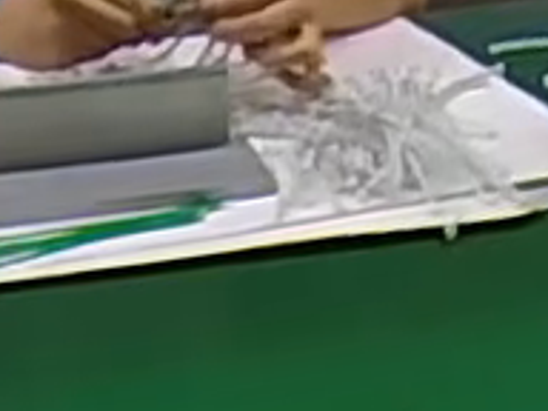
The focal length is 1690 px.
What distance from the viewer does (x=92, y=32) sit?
3.569 ft

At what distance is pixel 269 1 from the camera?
1.108m

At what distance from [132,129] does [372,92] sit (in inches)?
6.62

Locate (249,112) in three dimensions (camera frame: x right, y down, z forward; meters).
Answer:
(-0.016, -0.061, 1.121)

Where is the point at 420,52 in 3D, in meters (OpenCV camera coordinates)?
(0.106, -0.111, 1.245)

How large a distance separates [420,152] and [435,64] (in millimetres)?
180

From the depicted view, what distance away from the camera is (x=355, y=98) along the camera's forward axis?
3.641 ft

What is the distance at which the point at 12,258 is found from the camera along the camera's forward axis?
94.8 cm

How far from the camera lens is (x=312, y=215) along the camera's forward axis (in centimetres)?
99.3

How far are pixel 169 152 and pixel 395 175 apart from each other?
13.9 centimetres

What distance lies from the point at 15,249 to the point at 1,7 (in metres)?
0.218

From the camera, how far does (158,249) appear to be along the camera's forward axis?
965mm

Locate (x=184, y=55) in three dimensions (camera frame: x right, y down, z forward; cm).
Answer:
(-6.3, -10.6, 119.5)

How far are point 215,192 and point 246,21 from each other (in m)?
0.141

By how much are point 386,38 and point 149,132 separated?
28.6cm

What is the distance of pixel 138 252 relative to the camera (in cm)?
96.4

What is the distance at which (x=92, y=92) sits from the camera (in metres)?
1.041

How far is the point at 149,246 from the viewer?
0.966m
